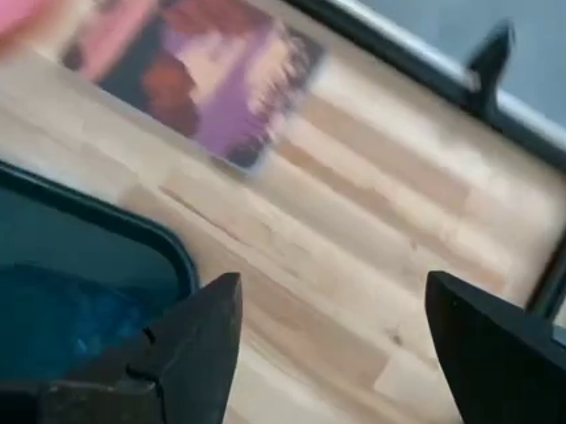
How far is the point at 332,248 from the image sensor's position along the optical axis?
0.40 metres

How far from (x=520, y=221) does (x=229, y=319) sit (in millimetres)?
403

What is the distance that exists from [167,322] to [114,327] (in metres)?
0.34

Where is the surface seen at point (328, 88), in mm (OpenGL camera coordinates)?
(45, 123, -428)

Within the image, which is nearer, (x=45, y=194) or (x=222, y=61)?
(x=45, y=194)

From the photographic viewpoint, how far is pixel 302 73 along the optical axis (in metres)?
0.42

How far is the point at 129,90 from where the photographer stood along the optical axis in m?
0.42

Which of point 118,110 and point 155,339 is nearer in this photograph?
point 155,339

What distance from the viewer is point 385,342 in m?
0.39

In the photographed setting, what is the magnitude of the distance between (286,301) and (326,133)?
166mm

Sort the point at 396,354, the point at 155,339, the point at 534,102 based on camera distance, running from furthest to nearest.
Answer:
the point at 534,102, the point at 396,354, the point at 155,339

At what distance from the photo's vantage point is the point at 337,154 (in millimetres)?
418

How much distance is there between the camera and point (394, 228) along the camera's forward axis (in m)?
0.41

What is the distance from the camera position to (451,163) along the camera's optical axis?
419 millimetres

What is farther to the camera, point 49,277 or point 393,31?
point 393,31

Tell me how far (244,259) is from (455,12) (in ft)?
4.53

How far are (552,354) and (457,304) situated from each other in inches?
0.96

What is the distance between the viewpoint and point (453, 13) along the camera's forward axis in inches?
55.62

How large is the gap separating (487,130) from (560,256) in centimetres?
14.0

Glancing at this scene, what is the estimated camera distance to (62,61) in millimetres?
423

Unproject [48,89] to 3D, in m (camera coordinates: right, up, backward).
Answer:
(-0.227, 0.119, -0.423)

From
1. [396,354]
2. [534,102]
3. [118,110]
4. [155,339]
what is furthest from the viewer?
[534,102]

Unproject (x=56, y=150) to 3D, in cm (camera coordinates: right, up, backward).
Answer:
(-21.4, 5.8, -41.3)
